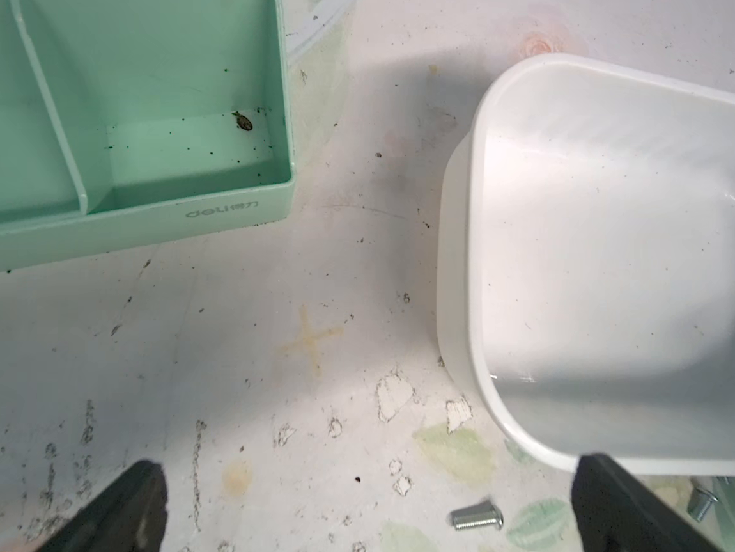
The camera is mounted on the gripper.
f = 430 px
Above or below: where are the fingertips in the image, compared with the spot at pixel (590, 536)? The fingertips appear above the spot at pixel (590, 536) in the image.
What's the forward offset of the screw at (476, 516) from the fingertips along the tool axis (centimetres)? Around 6.3 centimetres forward.
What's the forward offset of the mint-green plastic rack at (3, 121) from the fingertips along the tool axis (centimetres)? Around 12.0 centimetres forward.
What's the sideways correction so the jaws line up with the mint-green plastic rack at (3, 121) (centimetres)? Around 15.9 centimetres to the left.
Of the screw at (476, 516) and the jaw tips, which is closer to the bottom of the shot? The screw at (476, 516) is closer to the bottom edge than the jaw tips.
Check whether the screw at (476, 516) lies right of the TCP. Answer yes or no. yes
